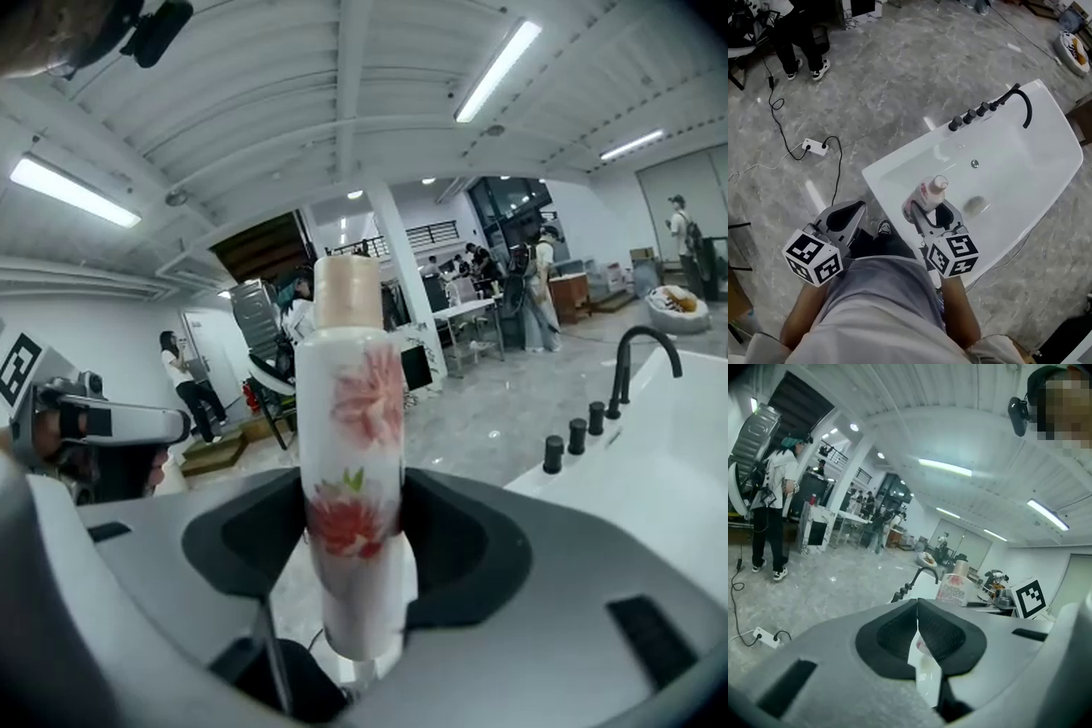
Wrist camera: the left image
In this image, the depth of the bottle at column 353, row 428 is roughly 8.0 cm.
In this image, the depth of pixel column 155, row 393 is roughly 226.1 cm.
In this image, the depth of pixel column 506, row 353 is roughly 268.1 cm.
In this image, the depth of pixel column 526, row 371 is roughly 201.6 cm.
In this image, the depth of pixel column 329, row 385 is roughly 8.1 cm.
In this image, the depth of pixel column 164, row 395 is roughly 238.3 cm.
